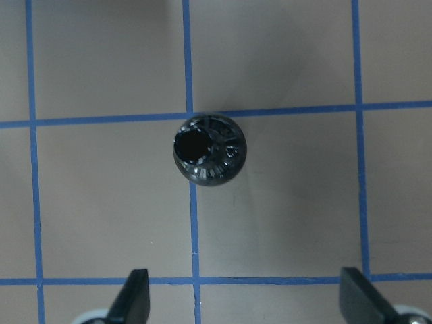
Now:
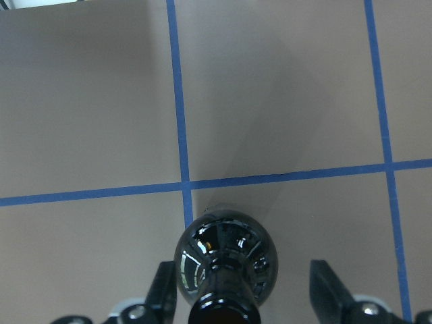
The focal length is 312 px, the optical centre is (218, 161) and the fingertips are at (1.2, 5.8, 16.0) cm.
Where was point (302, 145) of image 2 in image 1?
[287, 86]
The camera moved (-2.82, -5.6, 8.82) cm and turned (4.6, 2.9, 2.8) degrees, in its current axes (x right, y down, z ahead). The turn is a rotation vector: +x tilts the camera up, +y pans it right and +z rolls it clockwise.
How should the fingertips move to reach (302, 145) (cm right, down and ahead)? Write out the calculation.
Match in image 1: (287, 86)
Lens distortion: small
Corrected for the turn = (287, 86) rotated by (-4.6, -2.9, -2.8) degrees = (267, 110)
Shift in x = 267 - 302 = -35 px
Pixels from centre = 267 - 218 = 49 px
Depth = (focal length * move right - pixels from centre * move ahead) / shift = (312 * (-2.82) - 49 * 8.82) / (-35) = (-879.84 - 432.18) / (-35) = -1312.02 / (-35) = 37.5 cm
Right of the camera = (x - centre x) * depth / focal length = (302 - 218) * 37.5 / 312 = 10.1 cm
Down from the camera = (y - centre y) * depth / focal length = (145 - 161) * 37.5 / 312 = -1.9 cm
Offset = (right, down, depth) - fingertips = (10.1, -1.9, 37.5) - (1.2, 5.8, 16.0) = (8.9, -7.7, 21.5) cm
Between the fingers? no
